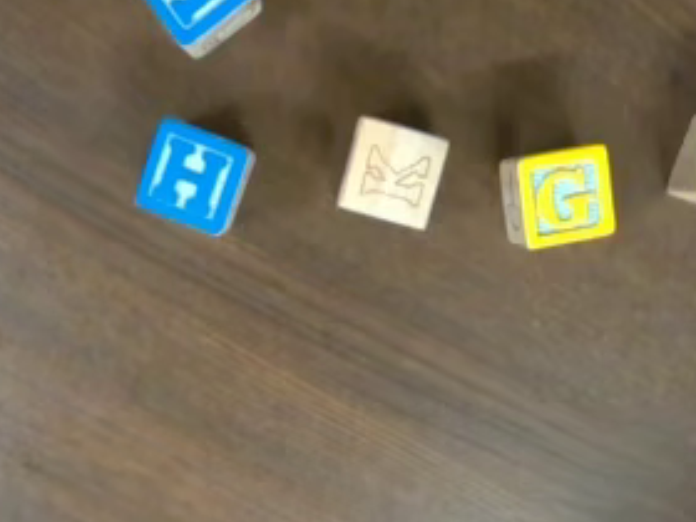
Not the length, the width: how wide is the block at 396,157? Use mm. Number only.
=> 30
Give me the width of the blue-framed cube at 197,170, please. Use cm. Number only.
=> 3.1
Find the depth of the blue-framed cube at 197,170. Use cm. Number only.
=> 26.3
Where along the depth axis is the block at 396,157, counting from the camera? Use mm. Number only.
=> 264
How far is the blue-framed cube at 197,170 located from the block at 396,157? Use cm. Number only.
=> 6.5
